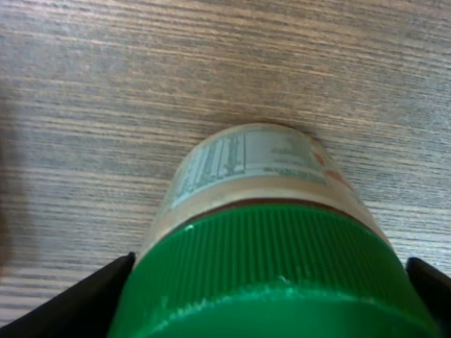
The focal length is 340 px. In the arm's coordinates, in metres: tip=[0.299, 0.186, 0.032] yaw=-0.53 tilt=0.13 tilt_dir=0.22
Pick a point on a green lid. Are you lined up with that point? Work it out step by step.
Green lid: at (269, 269)
Spot straight below the gripper: (260, 199)
Offset right in the image ≈ -0.002 m
Offset up in the image ≈ 0.025 m (as if seen from straight overhead; perspective puts the point's pixel below the landing spot)
Image right, in the arm's axes = (cos(yaw), sin(yaw)) = (cos(-0.53), sin(-0.53)) = (0.863, -0.506)
Image up, in the arm's axes = (-sin(yaw), cos(yaw)) = (0.506, 0.863)
Move = offset right * image right + offset up * image up = -0.002 * (0.863, -0.506) + 0.025 * (0.506, 0.863) = (0.011, 0.023) m
Goal = tip + move = (0.299, 0.186) + (0.011, 0.023) = (0.310, 0.209) m
Length of the move = sqrt(0.011^2 + 0.023^2) = 0.025 m
Lined up (within 0.02 m)? 0.025 >= 0.02, so no
